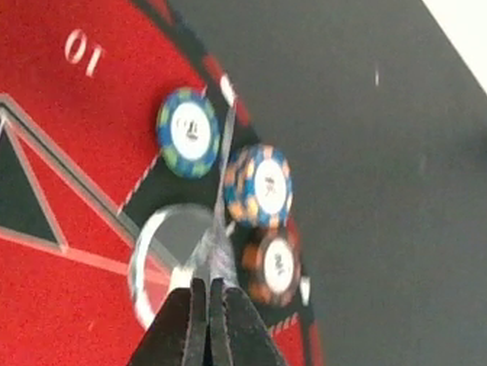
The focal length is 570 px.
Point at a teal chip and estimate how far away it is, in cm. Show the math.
Pixel: (187, 131)
Endpoints: (182, 89), (193, 179)
Size in the image = √((193 − 182)² + (179 − 89)²) = 91 px
Actual size ≈ 4.3 cm
Distance = focal length × actual size ÷ size in the image = 570 × 4.3 ÷ 91 = 26.9 cm
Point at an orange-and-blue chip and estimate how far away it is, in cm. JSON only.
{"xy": [257, 186], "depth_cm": 29.2}
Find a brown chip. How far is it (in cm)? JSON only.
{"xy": [271, 265], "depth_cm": 30.2}
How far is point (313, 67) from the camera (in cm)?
39.1
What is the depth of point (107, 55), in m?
0.26
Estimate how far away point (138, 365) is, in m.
0.07
